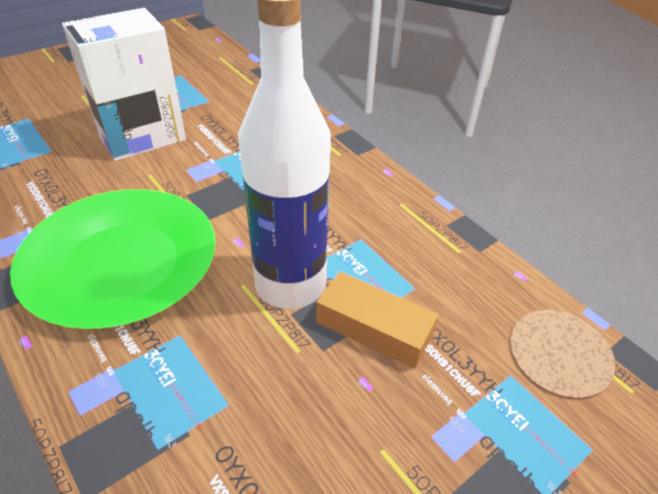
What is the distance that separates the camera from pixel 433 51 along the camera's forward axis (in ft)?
7.824

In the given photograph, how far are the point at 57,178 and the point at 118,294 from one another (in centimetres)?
22.5

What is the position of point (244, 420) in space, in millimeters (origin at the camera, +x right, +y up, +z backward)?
(-73, -151, -479)

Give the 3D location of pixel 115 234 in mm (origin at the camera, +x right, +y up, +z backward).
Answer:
(-239, 14, -630)

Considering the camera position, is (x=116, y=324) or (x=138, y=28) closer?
(x=116, y=324)

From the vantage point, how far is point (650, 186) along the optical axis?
175.8 centimetres

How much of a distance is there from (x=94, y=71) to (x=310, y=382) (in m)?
0.432

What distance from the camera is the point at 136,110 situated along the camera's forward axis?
70.0cm

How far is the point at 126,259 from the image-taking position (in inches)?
23.75

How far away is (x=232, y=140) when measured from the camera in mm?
769

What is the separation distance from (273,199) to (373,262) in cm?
18.9

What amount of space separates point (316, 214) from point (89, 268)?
26.8cm

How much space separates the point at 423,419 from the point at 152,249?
343 mm

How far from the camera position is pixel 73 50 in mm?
659

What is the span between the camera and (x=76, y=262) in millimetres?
598

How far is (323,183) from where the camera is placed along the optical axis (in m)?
0.472

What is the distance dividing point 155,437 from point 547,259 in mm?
1299

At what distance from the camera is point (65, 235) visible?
0.618 m

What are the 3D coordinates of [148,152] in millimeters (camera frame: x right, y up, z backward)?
(-239, 125, -744)
